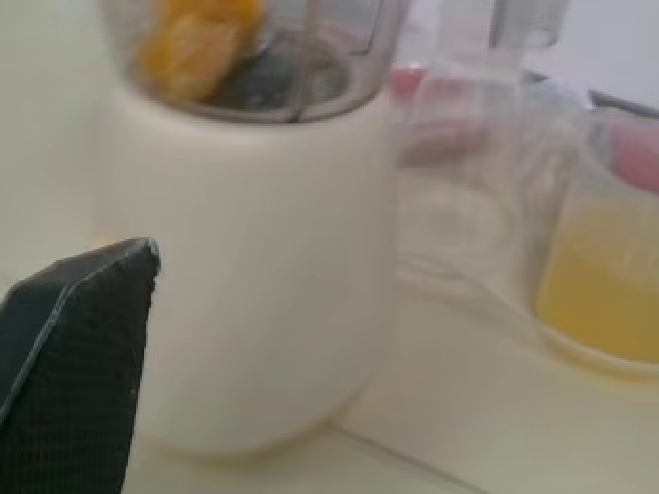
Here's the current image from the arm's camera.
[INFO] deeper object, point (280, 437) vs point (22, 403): point (280, 437)
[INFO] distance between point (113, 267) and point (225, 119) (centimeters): 16.5
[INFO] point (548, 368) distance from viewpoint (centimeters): 37.7
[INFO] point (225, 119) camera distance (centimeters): 24.5
